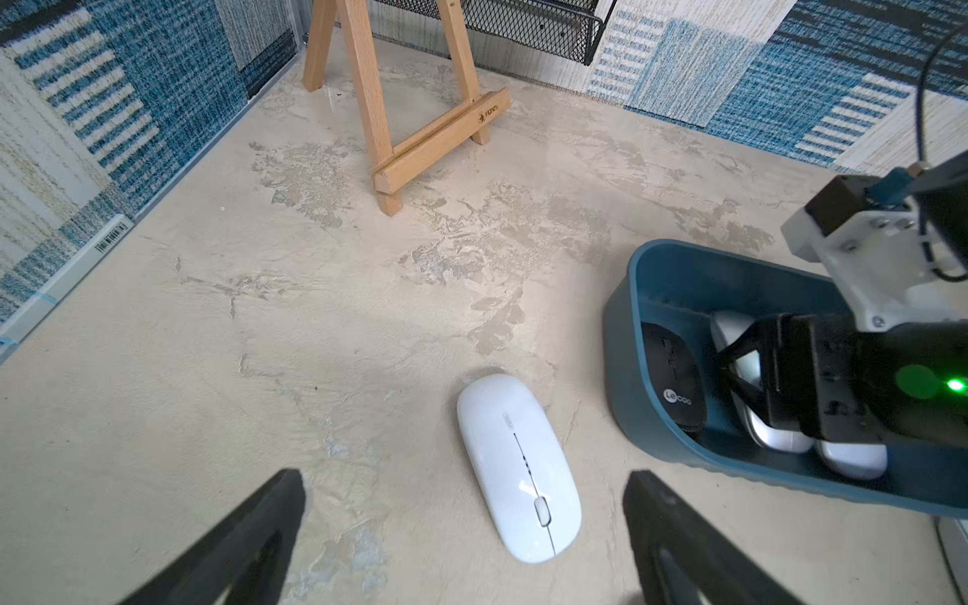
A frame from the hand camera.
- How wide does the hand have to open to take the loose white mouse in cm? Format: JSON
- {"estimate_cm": 5.7}
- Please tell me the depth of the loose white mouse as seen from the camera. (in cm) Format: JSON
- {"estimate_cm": 20.9}
